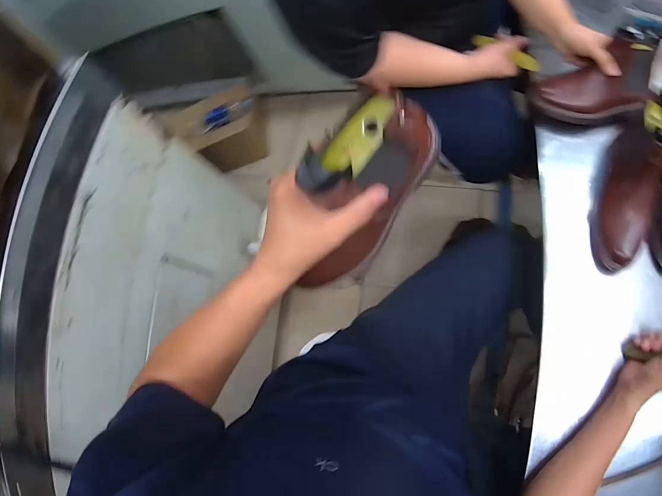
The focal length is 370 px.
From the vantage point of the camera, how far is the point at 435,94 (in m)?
0.608

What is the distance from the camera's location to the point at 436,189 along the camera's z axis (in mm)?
1232

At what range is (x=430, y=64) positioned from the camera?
0.526 m

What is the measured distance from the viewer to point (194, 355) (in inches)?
13.36

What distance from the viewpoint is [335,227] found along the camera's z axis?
329 mm

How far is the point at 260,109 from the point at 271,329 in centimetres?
98.1

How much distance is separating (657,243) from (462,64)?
17.50 inches

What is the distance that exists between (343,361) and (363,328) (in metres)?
0.077

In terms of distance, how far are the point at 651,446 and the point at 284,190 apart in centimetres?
63.8

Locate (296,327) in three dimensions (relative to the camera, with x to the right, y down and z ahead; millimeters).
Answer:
(-131, 288, 1303)

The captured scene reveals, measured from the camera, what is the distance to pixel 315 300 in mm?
1296

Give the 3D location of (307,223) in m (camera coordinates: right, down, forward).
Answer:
(-0.021, -0.022, 0.325)

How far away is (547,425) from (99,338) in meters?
0.757

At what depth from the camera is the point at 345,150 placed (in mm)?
293

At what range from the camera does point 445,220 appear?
1.281m

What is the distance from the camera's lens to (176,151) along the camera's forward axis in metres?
0.750

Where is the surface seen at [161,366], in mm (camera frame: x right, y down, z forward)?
(-181, 125, 339)
